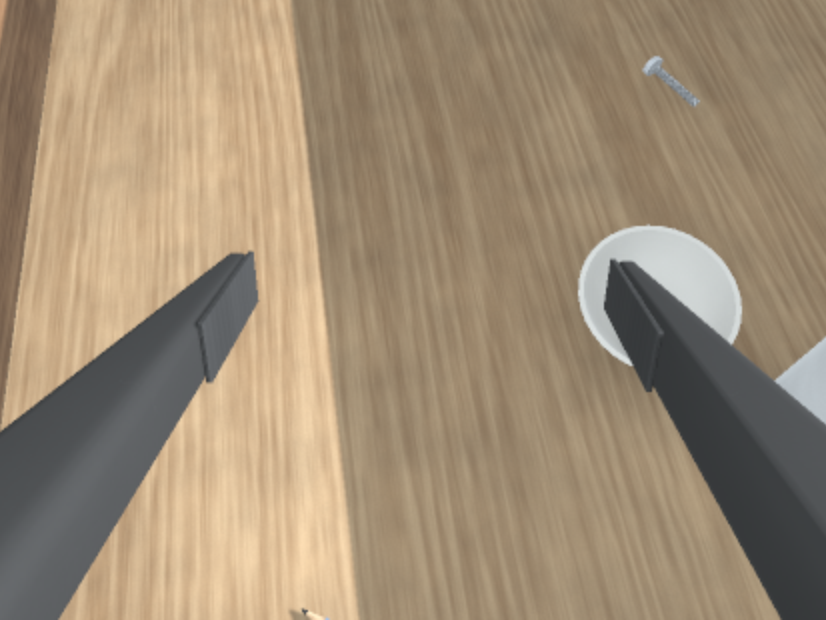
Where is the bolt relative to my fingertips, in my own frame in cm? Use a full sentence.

Using the gripper's own axes, the move from the fingertips to the bolt is 16.1 centimetres to the right, 1.2 centimetres up and 28.4 centimetres forward.

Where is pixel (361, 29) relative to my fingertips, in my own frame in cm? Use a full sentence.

Using the gripper's own axes, the move from the fingertips to pixel (361, 29) is 5.8 centimetres to the left, 4.1 centimetres up and 34.9 centimetres forward.

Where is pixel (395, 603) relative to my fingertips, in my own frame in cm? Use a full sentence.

Using the gripper's own axes, the move from the fingertips to pixel (395, 603) is 1.9 centimetres to the left, 20.8 centimetres down and 6.2 centimetres forward.

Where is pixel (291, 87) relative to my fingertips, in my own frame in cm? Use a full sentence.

Using the gripper's own axes, the move from the fingertips to pixel (291, 87) is 10.7 centimetres to the left, 0.3 centimetres up and 30.9 centimetres forward.

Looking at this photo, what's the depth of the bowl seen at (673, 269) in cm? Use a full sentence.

The depth of the bowl is 36.1 centimetres.

